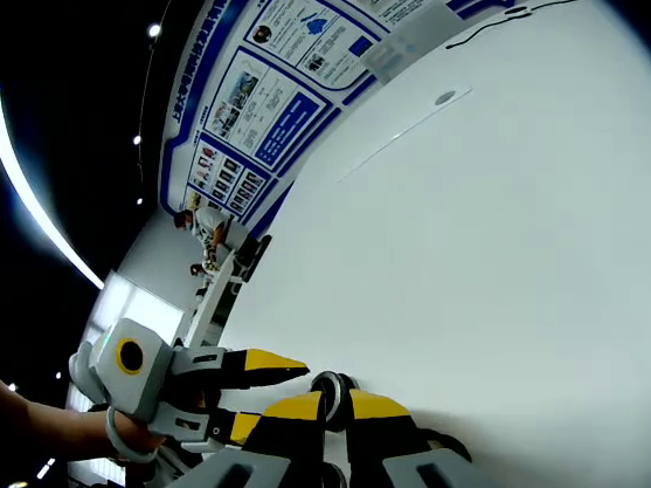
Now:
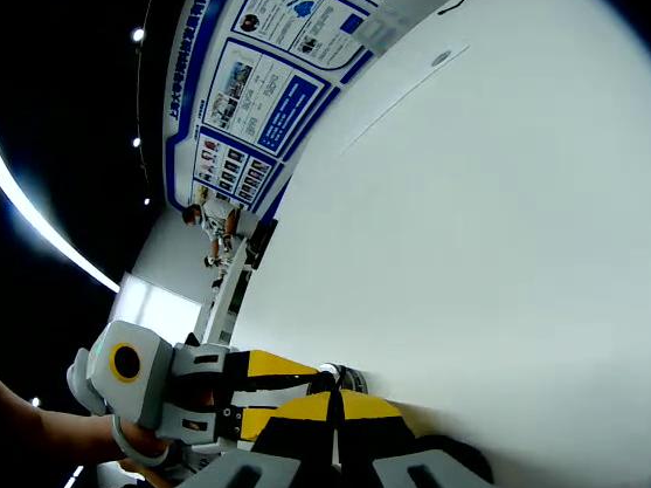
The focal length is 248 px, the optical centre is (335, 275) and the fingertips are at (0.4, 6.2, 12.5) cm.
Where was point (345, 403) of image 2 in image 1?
[355, 402]
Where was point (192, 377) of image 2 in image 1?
[190, 375]
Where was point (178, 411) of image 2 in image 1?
[172, 409]
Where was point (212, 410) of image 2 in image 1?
[204, 412]
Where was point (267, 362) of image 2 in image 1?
[264, 359]
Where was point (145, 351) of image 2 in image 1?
[148, 348]
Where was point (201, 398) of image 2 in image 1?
[194, 400]
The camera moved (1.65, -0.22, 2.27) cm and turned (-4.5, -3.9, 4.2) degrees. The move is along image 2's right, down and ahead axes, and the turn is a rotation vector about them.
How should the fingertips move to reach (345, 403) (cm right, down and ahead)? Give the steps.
Match in image 1: (355, 402)
Lens distortion: small
Without the rotation = (355, 402) rotated by (4.5, 3.9, -4.2) degrees = (379, 377)
Disparity in x = 379 - 345 = 34 px
Pixels from centre = 379 - 335 = 44 px
Depth = (focal length * move right - pixels from centre * move ahead) / disparity = (248 * 1.65 - 44 * 2.27) / 34 = (409.2 - 99.88) / 34 = 309.32 / 34 = 9.1 cm
Right of the camera ~ 0.4 cm
Down from the camera ~ 5.2 cm
Offset = (right, down, depth) - fingertips = (0.4, 5.2, 9.1) - (0.4, 6.2, 12.5) = (0.0, -1.0, -3.4) cm
If I closed now, would that point be between the fingertips? maybe
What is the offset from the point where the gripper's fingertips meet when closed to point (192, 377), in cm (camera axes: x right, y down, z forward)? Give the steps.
Match in image 1: (190, 375)
Lens distortion: too large to triangulate
Depth by eye ~ 15.6 cm
Right of the camera ~ -11.0 cm
Down from the camera ~ 7.9 cm
Offset = (right, down, depth) - fingertips = (-11.0, 7.9, 15.6) - (0.4, 6.2, 12.5) = (-11.4, 1.7, 3.1) cm
If I closed now, would that point be between the fingertips? no
